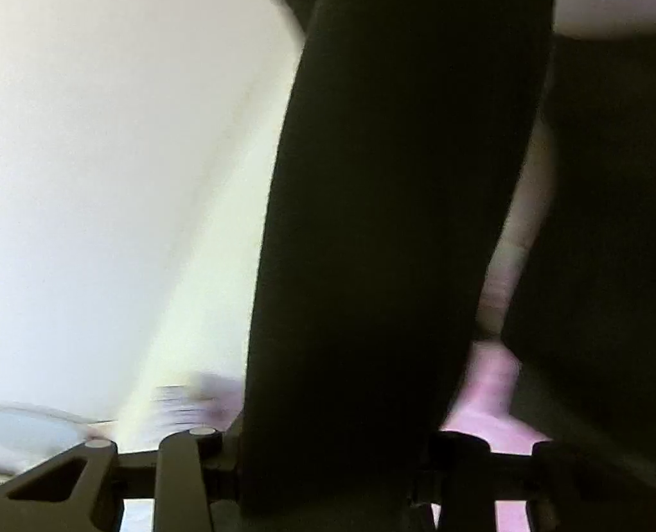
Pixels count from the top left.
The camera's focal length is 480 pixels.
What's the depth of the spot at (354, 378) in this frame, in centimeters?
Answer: approx. 9 cm
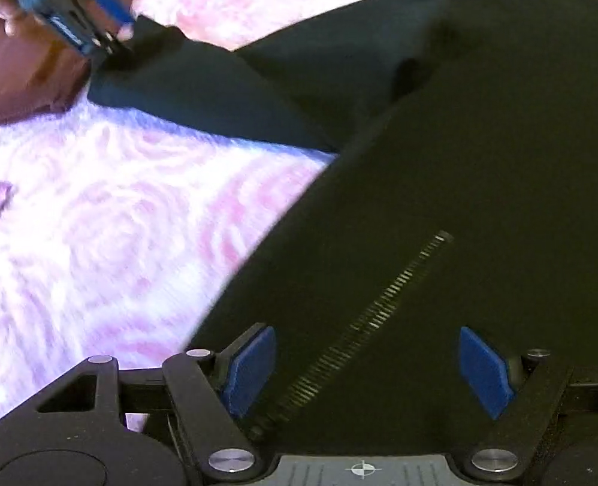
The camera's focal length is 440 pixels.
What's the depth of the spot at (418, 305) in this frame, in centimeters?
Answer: approx. 22 cm
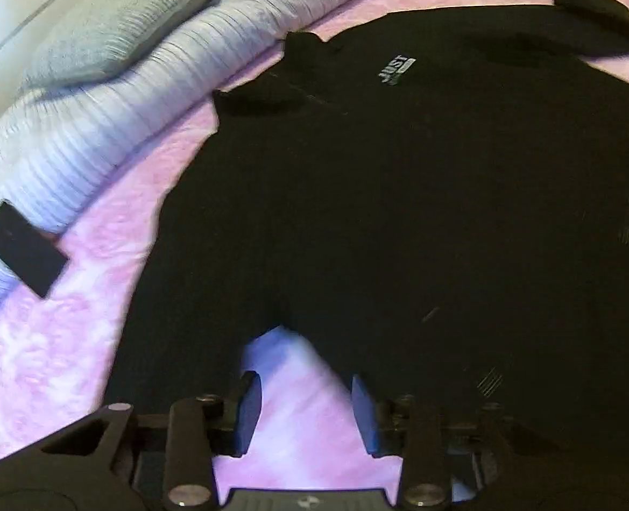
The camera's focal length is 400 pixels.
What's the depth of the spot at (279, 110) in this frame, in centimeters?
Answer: approx. 46 cm
